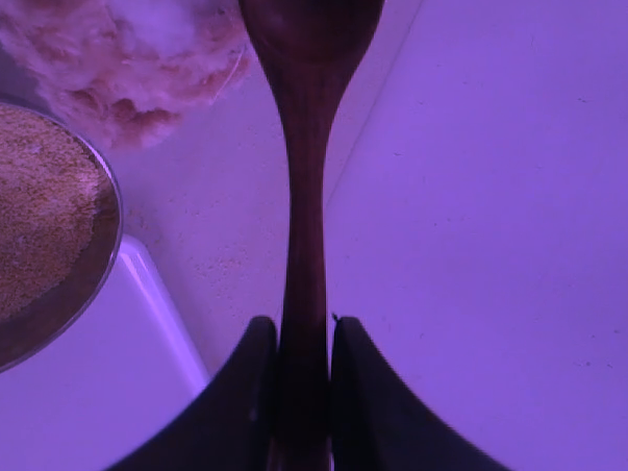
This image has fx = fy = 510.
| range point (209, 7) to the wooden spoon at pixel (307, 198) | 7.9 centimeters. |
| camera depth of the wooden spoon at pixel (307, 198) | 11.1 centimeters. |
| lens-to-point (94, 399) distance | 39.7 centimeters. |
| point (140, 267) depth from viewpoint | 36.7 centimeters. |
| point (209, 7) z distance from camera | 15.3 centimeters. |
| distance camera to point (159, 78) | 16.9 centimeters. |
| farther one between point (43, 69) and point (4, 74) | Point (4, 74). |
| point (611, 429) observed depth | 38.0 centimeters. |
